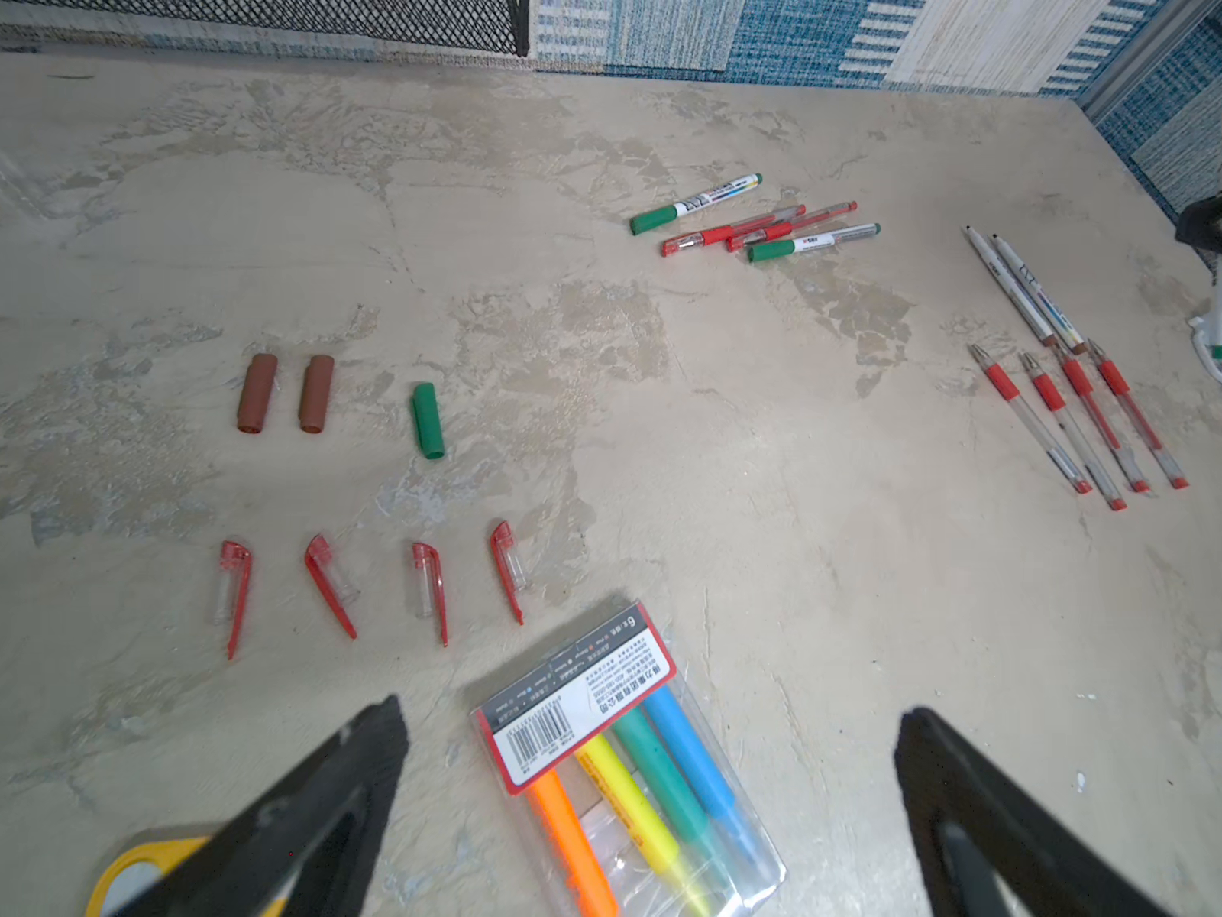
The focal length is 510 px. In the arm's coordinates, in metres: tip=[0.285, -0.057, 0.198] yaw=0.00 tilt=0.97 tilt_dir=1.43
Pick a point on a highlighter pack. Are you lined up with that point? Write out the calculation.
Highlighter pack: pixel (649, 842)
Where the gripper would land if it went straight down: (571, 739)
Gap right in the image ≈ 0.038 m
Gap up in the image ≈ -0.039 m
Image right, in the arm's axes = (cos(yaw), sin(yaw)) = (cos(0.00), sin(0.00)) = (1.000, 0.000)
Image up, in the arm's axes = (-sin(yaw), cos(yaw)) = (0.000, 1.000)
Move = gap right * image right + gap up * image up = 0.038 * (1.000, 0.000) + (-0.039) * (0.000, 1.000) = (0.038, -0.039) m
New position = tip + move = (0.285, -0.057) + (0.038, -0.039) = (0.323, -0.096) m
Length of the move = sqrt(0.038^2 + (-0.039)^2) = 0.054 m
Lined up (within 0.02 m)? 0.054 >= 0.02, so no
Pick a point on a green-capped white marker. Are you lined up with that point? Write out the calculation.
Green-capped white marker: pixel (664, 215)
Where the gripper would land if it went straight down: (571, 739)
Gap right in the image ≈ 0.053 m
Gap up in the image ≈ 0.340 m
Image right, in the arm's axes = (cos(yaw), sin(yaw)) = (cos(0.00), sin(0.00)) = (1.000, 0.000)
Image up, in the arm's axes = (-sin(yaw), cos(yaw)) = (0.000, 1.000)
Move = gap right * image right + gap up * image up = 0.053 * (1.000, 0.000) + 0.340 * (0.000, 1.000) = (0.053, 0.340) m
New position = tip + move = (0.285, -0.057) + (0.053, 0.340) = (0.338, 0.283) m
Length of the move = sqrt(0.053^2 + 0.340^2) = 0.344 m
Lined up (within 0.02 m)? 0.344 >= 0.02, so no
